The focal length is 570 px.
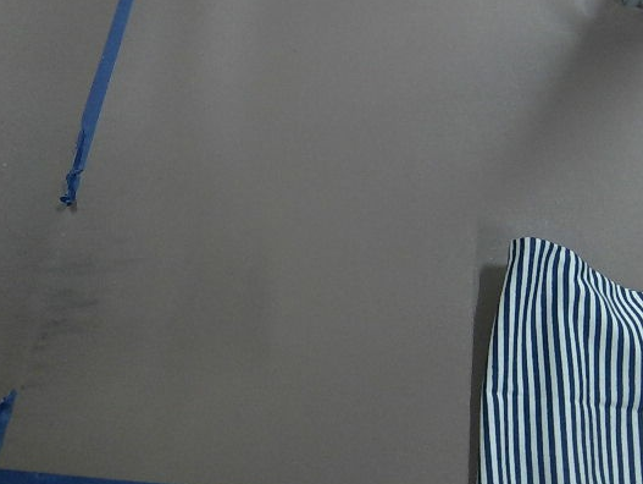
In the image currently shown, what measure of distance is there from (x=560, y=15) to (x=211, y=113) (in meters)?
0.28

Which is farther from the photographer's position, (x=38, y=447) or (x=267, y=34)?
(x=267, y=34)

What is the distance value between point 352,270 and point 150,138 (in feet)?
0.50

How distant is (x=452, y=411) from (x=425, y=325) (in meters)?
0.05

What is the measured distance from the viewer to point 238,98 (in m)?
0.38

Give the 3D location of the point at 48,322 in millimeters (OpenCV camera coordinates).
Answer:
(-148, 43, 313)

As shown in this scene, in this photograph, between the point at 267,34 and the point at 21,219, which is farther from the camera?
the point at 267,34

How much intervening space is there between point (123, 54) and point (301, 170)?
0.477 ft

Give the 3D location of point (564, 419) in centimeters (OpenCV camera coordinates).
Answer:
(13.5, 9.9, 31.0)

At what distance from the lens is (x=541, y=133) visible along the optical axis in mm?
386

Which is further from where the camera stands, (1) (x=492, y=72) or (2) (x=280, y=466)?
(1) (x=492, y=72)

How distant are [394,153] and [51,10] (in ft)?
0.83

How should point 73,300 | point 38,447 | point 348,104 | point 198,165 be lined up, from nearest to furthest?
1. point 38,447
2. point 73,300
3. point 198,165
4. point 348,104

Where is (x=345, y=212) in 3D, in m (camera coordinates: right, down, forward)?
(0.015, -0.019, 0.352)

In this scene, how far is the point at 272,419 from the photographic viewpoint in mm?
302

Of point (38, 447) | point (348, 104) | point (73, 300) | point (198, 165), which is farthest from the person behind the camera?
point (348, 104)

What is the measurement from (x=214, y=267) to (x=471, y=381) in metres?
0.16

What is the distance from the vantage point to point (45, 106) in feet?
1.19

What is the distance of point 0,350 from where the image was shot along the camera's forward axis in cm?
30.5

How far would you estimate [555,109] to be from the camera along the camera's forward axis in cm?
39.5

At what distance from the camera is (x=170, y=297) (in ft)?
1.06

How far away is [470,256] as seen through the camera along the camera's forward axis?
34.8 cm

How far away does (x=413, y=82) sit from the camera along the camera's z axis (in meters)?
0.39
